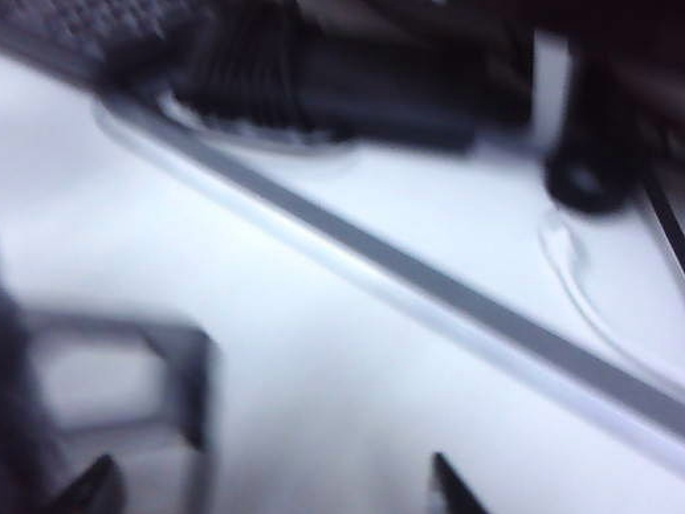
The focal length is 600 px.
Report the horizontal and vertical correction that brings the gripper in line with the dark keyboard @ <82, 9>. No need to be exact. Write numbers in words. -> thirteen centimetres left / one centimetre up
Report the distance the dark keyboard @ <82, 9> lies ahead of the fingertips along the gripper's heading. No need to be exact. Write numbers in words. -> twenty-seven centimetres
